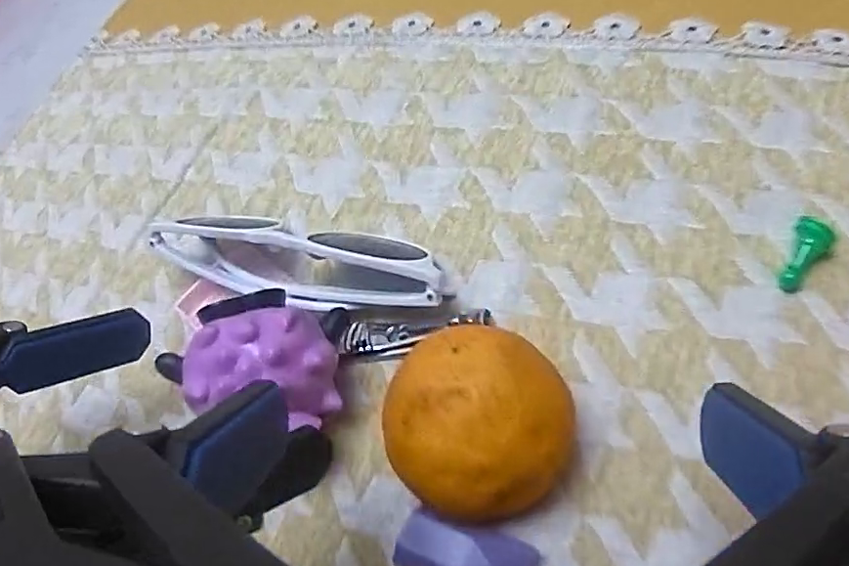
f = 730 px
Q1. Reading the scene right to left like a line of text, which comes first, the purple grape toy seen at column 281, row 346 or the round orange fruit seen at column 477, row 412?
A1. The round orange fruit.

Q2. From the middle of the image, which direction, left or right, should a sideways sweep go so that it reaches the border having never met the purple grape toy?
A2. Right.

